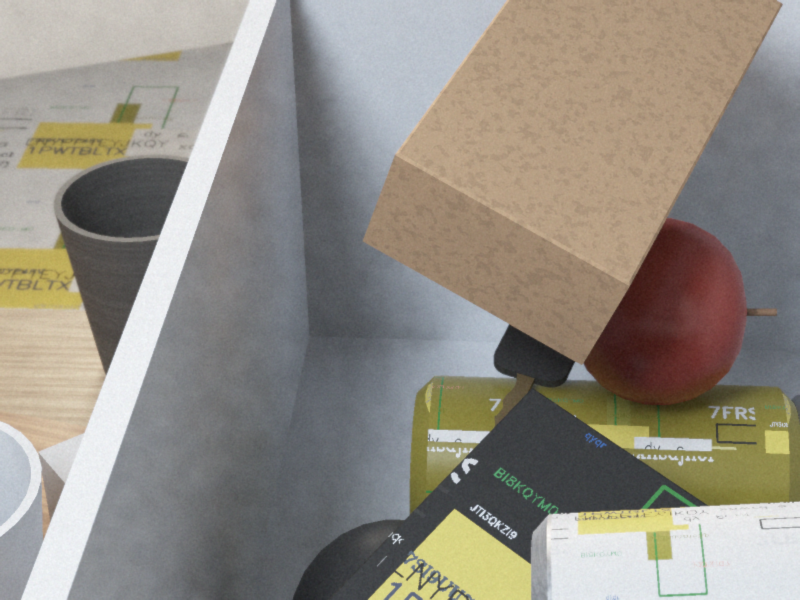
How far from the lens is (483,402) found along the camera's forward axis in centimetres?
57.6

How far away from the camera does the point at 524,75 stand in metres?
0.513

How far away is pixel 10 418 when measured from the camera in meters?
0.685

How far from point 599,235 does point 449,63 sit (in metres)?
0.184

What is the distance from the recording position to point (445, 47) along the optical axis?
0.645 m

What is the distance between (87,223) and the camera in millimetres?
698

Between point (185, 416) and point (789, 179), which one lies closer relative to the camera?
point (185, 416)

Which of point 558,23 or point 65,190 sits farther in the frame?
point 65,190

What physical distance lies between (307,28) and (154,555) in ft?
0.891

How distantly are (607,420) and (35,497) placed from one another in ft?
0.626

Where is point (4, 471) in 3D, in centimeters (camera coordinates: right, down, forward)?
(-12.3, 5.3, 52.9)

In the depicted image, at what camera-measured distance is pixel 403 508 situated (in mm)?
629

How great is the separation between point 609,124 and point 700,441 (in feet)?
0.388

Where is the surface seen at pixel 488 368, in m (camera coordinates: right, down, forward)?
(0.037, 0.028, 0.702)

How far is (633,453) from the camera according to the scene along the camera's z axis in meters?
0.562

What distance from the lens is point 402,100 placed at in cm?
65.9

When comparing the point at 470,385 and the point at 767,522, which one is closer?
the point at 767,522
